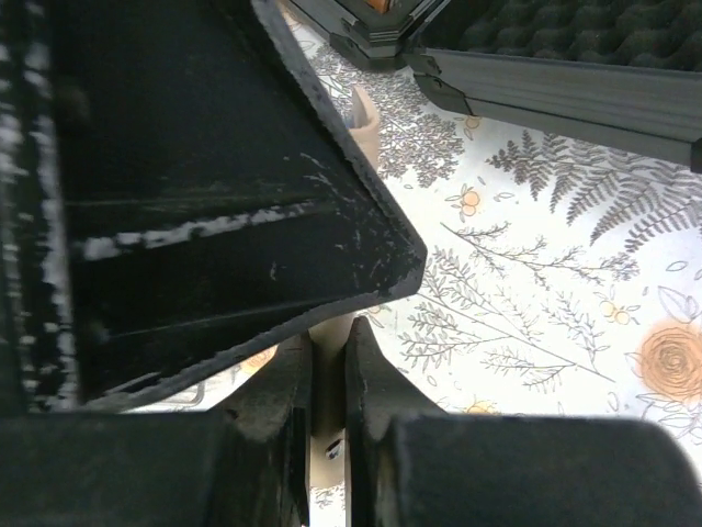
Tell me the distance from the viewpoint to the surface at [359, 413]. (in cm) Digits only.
7.6
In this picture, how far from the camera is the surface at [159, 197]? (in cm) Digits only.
7.1
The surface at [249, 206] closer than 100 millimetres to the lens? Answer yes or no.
Yes
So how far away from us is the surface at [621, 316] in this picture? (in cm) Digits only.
29.0
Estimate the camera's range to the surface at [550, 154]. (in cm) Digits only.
31.2
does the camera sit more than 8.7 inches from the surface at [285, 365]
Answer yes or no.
No
